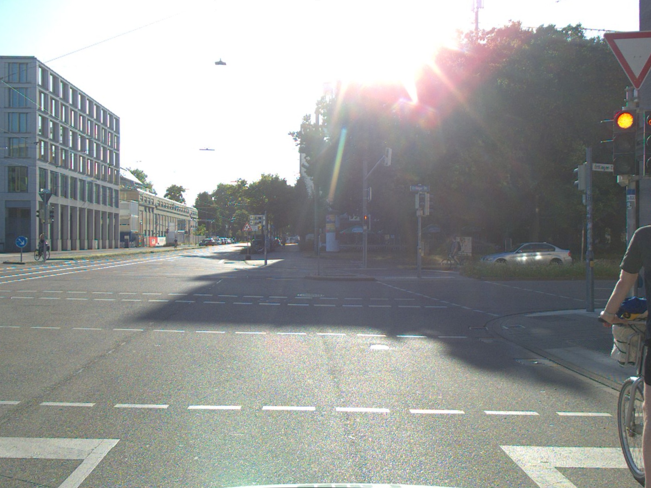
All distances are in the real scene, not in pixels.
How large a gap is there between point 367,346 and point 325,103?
42.7 meters

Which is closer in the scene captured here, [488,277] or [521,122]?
[488,277]

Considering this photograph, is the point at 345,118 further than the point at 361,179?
Yes

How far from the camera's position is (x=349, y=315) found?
14.2 m

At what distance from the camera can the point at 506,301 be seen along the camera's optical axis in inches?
690

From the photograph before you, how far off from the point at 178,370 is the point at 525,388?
4053 millimetres

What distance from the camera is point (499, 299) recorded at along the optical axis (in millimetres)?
17887

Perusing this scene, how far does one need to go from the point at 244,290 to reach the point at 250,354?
10607 millimetres

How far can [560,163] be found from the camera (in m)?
45.4

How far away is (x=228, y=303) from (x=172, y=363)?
7.81 m

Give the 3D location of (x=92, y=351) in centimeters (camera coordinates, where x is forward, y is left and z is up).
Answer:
(899, 321, -141)

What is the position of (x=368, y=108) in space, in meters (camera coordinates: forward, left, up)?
(45.45, -2.94, 8.92)

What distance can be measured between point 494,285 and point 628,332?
18.4 m

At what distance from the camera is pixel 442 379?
772cm

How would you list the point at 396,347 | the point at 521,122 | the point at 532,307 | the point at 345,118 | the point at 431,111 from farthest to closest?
the point at 345,118, the point at 521,122, the point at 431,111, the point at 532,307, the point at 396,347

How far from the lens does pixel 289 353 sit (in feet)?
30.6

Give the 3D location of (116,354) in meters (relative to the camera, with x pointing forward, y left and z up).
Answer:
(8.77, 2.80, -1.41)

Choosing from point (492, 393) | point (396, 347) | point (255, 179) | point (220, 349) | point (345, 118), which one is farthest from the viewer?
point (255, 179)

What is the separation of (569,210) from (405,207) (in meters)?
10.4

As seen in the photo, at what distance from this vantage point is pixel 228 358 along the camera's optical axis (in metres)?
8.89

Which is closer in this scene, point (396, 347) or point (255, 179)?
point (396, 347)

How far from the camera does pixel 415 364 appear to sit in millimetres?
8666

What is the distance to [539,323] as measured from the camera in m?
12.8
